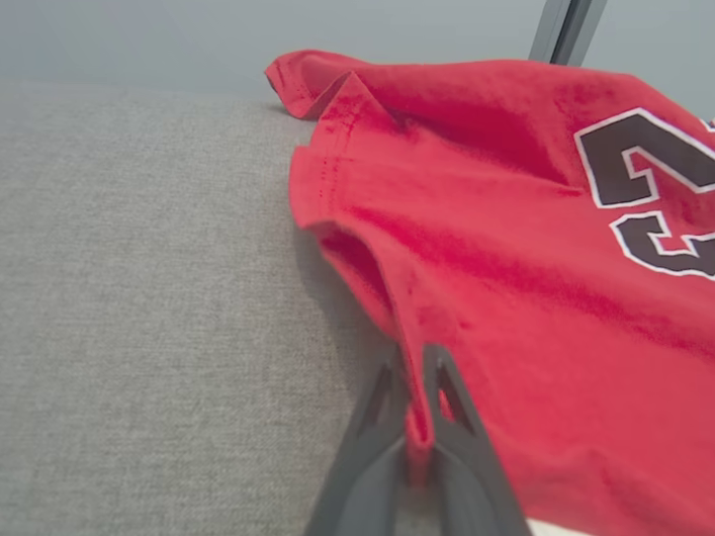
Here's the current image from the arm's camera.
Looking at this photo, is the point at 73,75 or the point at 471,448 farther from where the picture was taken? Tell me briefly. The point at 73,75 is deeper.
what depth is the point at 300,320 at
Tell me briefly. Its depth is about 157 millimetres.
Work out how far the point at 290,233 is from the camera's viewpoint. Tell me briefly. Estimated at 191 millimetres.
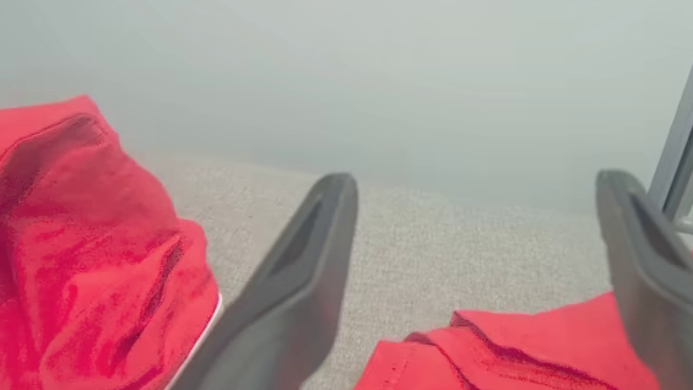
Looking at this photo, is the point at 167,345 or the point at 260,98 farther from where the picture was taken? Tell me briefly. The point at 260,98 is deeper.
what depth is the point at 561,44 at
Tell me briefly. Its depth is about 665 millimetres.
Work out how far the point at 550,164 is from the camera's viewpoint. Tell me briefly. Estimated at 738 millimetres.
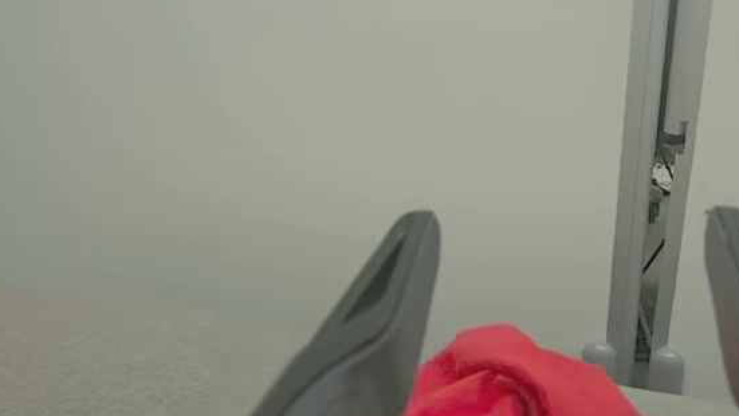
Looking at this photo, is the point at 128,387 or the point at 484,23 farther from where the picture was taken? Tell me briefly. The point at 484,23 is deeper.
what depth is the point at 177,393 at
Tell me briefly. Its depth is about 450 millimetres.
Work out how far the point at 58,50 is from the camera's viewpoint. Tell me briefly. Estimated at 896 millimetres.
